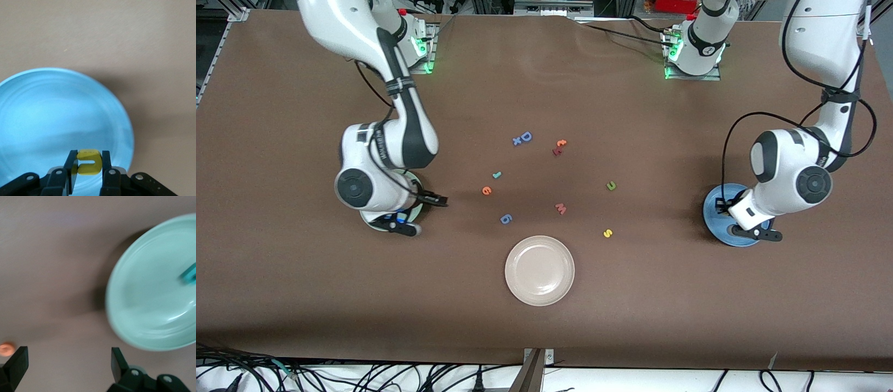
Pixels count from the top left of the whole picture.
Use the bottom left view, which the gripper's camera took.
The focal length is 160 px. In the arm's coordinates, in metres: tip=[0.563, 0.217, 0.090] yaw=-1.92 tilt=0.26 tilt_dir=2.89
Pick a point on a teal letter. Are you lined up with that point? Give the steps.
Teal letter: at (191, 274)
Where the gripper would land: (72, 310)
Offset right in the image: about 0.172 m
Offset up in the image: about 0.060 m
Image right, in the arm's axes = (cos(yaw), sin(yaw)) = (cos(-1.92), sin(-1.92)) = (-0.342, -0.940)
Image up, in the arm's axes = (-sin(yaw), cos(yaw)) = (0.940, -0.342)
Move = offset right * image right + offset up * image up = 0.172 * (-0.342, -0.940) + 0.060 * (0.940, -0.342) = (-0.002, -0.182) m
Goal = tip + move = (0.563, 0.217) + (-0.002, -0.182) = (0.561, 0.035) m
Distance to move = sqrt((-0.002)^2 + (-0.182)^2) = 0.182 m
Lined up (within 0.02 m)? 0.182 >= 0.02, so no
